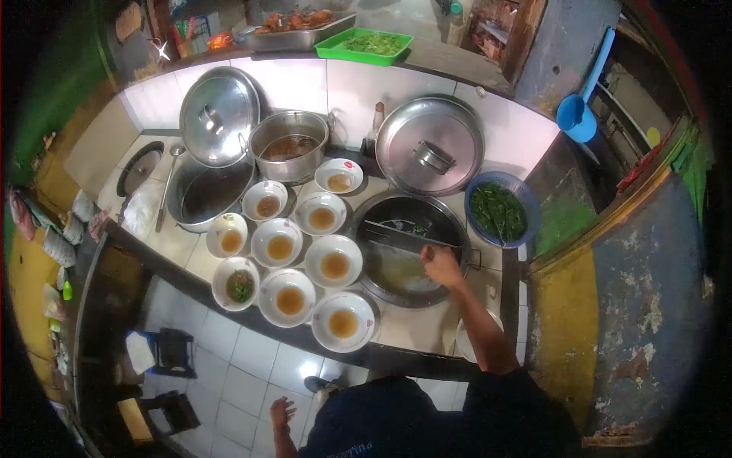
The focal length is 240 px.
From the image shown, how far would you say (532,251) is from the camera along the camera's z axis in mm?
1626

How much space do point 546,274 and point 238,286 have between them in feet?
6.239

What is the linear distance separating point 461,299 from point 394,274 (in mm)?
403

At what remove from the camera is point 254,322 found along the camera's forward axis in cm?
61.8

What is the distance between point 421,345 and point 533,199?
2.195 feet

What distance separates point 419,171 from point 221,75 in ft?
2.706

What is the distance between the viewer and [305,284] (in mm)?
600

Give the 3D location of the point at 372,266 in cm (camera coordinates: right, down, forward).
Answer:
(3.3, 15.8, 85.5)

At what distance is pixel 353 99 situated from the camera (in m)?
0.700

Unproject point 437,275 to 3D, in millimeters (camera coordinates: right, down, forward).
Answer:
(167, 118, 503)

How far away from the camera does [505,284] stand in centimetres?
66.8

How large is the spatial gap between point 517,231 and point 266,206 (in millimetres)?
871

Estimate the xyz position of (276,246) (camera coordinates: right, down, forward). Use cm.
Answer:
(-26.1, 7.0, 66.5)

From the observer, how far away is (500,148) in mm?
681

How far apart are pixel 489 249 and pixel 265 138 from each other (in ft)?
3.008

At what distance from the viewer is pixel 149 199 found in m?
0.701

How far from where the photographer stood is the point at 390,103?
68.5 cm

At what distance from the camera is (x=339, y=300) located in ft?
1.948
